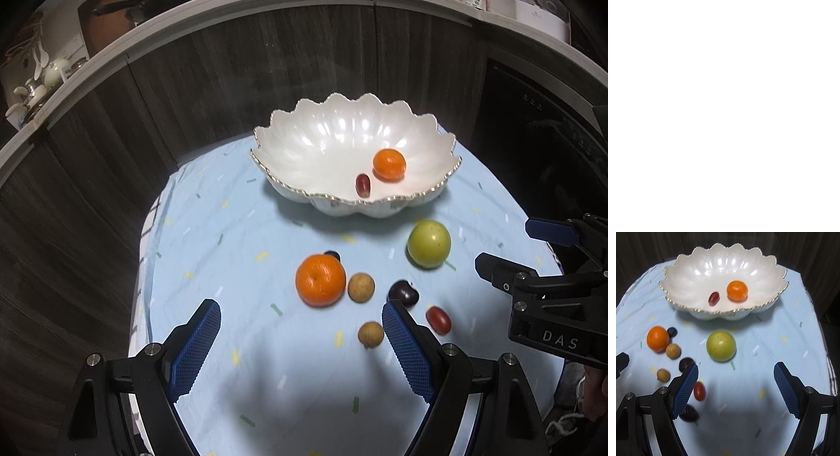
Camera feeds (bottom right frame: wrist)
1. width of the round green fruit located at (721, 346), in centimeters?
Approximately 5 centimeters.
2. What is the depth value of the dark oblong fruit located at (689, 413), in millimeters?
Approximately 143 millimeters.
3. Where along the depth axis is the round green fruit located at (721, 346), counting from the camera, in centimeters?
Approximately 18 centimeters.
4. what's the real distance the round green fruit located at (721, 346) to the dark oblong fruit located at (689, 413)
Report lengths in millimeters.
Approximately 111 millimeters.
